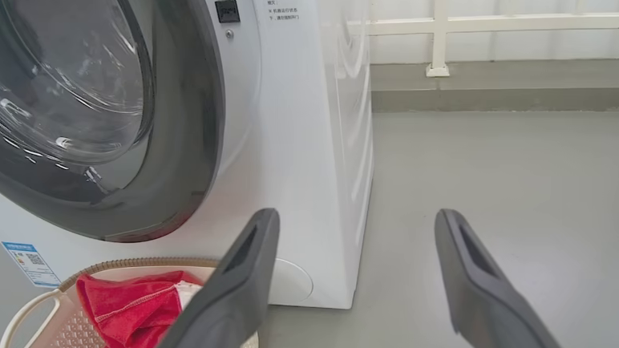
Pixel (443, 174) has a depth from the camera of 92 cm.
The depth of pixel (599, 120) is 105 cm.
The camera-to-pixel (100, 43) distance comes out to 48 cm.
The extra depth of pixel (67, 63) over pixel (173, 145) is 13 cm.
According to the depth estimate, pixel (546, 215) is 75 cm from the camera.
